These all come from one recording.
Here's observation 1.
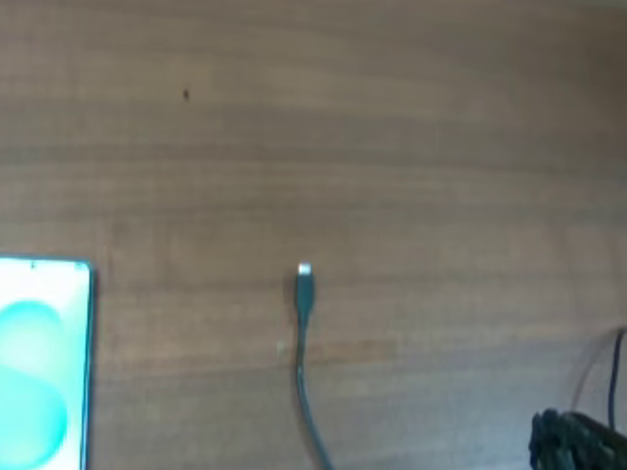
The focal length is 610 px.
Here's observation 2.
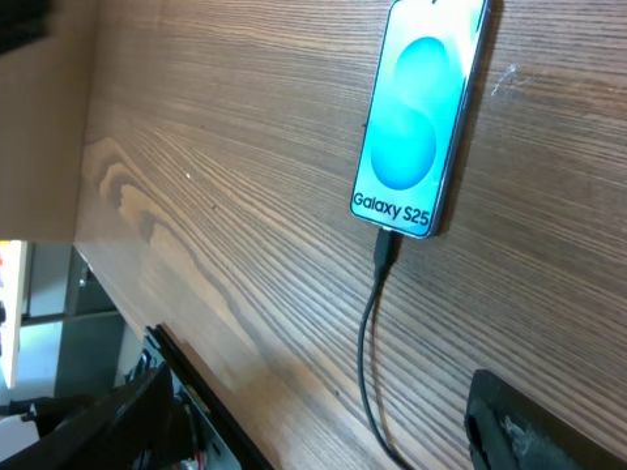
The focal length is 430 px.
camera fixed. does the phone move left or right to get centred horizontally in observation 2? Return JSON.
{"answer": "left"}
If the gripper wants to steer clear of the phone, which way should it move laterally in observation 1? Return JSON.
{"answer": "right"}
